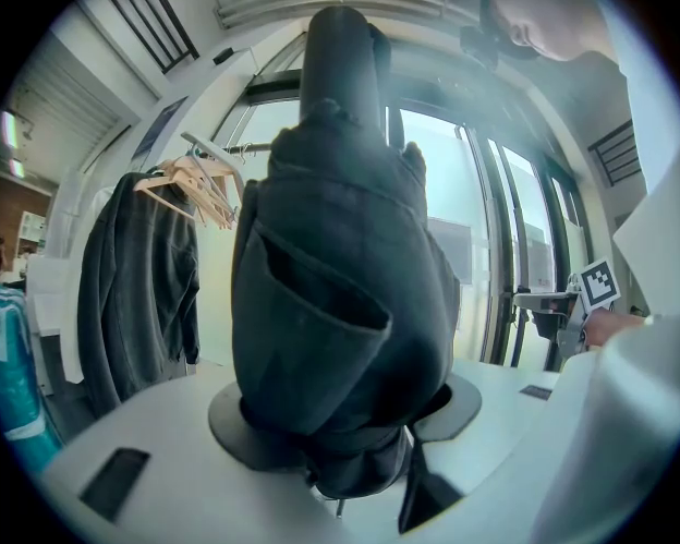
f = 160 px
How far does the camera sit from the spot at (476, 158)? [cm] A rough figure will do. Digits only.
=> 72
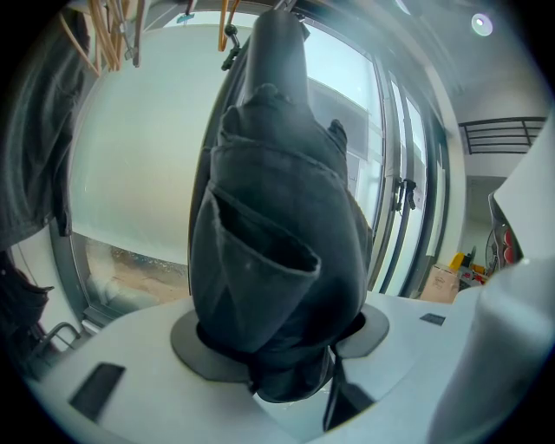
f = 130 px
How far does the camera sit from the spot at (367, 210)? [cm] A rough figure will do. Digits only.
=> 57
